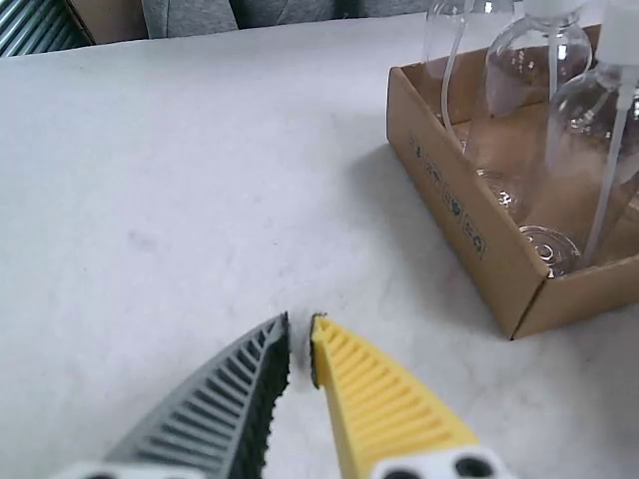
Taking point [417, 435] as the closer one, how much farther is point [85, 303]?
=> 175 millimeters.
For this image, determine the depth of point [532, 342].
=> 228 millimeters.
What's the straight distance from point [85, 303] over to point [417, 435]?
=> 235 millimeters.
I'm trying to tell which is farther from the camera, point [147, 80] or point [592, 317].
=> Point [147, 80].
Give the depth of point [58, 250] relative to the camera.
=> 293 millimeters.
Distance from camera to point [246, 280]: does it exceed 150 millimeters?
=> Yes.
